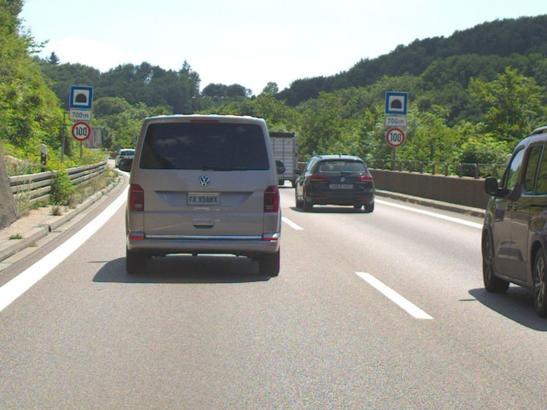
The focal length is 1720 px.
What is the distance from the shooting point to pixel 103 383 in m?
11.1

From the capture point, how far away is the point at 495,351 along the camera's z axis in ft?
44.2

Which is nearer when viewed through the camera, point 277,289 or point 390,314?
point 390,314

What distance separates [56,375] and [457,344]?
380cm

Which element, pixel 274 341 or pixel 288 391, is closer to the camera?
pixel 288 391

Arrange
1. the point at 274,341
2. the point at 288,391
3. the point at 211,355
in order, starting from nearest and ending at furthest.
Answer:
the point at 288,391 < the point at 211,355 < the point at 274,341

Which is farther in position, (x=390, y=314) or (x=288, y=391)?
(x=390, y=314)

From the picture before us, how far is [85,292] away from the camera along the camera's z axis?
58.9ft

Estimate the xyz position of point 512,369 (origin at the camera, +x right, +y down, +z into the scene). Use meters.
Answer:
(1.70, 1.16, 12.36)

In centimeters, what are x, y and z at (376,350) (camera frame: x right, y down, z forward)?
(79, 111, 1329)

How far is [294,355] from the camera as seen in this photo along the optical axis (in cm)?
1277

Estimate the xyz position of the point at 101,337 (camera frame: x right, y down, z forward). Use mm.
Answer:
(-1363, 1046, 13629)

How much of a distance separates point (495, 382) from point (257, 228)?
8128mm

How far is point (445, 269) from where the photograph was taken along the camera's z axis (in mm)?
22668

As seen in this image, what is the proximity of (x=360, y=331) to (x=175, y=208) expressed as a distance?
17.8 feet

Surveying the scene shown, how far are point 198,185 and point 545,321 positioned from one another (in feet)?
16.7

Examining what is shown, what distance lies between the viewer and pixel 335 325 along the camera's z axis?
14992 millimetres

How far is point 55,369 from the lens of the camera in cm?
1174

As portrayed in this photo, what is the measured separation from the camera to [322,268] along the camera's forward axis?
2205 centimetres

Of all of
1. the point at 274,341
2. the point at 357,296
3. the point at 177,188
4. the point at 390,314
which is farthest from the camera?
the point at 177,188

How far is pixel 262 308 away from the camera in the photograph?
649 inches

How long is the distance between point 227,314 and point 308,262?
7603 millimetres

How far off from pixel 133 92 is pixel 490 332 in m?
48.9
